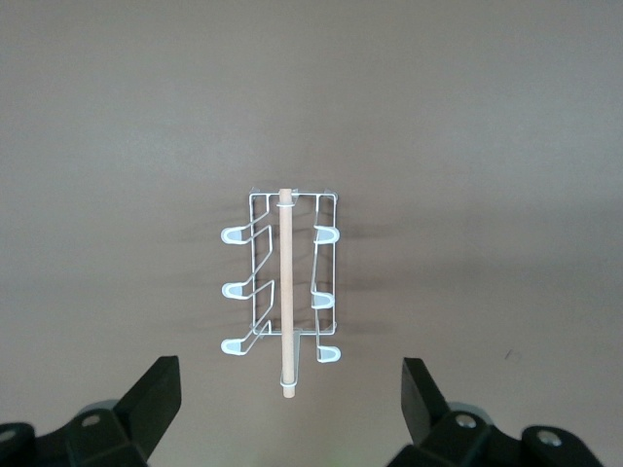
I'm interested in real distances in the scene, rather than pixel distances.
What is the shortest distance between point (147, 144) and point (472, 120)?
19.59 inches

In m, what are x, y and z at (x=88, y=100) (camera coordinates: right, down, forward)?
(-0.342, -0.207, 0.564)

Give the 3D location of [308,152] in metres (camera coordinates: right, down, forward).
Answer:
(-0.010, -0.131, 0.577)

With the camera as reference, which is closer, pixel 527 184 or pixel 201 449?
pixel 527 184

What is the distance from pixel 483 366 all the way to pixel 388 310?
0.193m

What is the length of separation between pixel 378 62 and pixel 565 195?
35.9 cm

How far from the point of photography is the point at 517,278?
612 millimetres

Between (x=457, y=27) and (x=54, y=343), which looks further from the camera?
(x=54, y=343)

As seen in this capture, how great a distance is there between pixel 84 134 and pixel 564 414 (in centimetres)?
92.0

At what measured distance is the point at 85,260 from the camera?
60.4cm

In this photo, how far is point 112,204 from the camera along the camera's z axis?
59.0 centimetres

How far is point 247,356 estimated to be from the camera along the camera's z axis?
63.3 cm

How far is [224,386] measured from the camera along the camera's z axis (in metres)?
0.642

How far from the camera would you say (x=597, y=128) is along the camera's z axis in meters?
0.573

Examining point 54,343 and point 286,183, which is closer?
point 286,183

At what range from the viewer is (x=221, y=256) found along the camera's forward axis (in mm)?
604

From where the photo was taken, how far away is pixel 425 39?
551 millimetres

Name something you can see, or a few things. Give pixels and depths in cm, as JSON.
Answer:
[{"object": "holder", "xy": [324, 301], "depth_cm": 45.1}]
